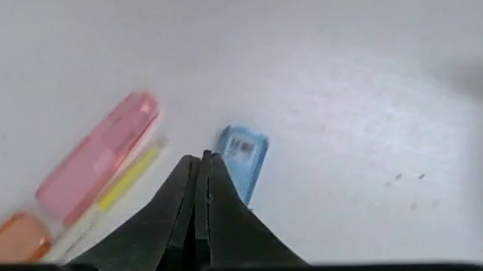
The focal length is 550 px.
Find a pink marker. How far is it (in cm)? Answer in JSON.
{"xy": [79, 177], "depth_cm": 30.1}
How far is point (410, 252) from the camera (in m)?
0.305
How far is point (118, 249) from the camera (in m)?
0.083
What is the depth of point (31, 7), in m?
0.328
